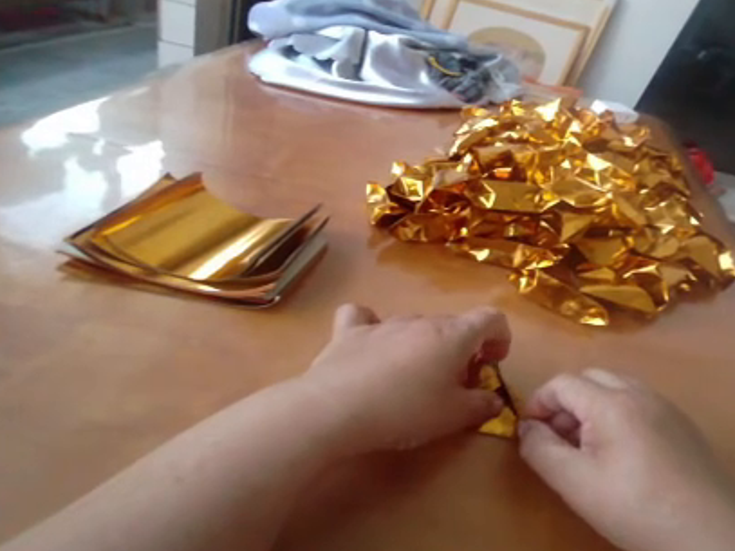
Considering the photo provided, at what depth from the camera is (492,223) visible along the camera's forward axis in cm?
50.0

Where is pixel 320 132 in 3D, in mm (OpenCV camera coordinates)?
(-100, -418, 1258)

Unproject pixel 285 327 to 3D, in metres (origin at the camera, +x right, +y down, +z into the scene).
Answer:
(-0.051, 0.043, 0.423)

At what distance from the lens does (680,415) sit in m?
0.295

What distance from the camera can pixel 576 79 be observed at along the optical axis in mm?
1417

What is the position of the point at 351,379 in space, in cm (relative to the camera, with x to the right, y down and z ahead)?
(-0.4, 6.1, 28.5)

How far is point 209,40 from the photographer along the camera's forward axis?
140.0 centimetres

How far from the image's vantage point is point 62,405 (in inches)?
14.05

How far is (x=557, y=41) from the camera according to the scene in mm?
1377

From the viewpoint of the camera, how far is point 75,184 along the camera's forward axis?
264.6 cm

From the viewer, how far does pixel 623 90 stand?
1.333 metres

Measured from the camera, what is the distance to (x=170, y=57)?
1.509 m
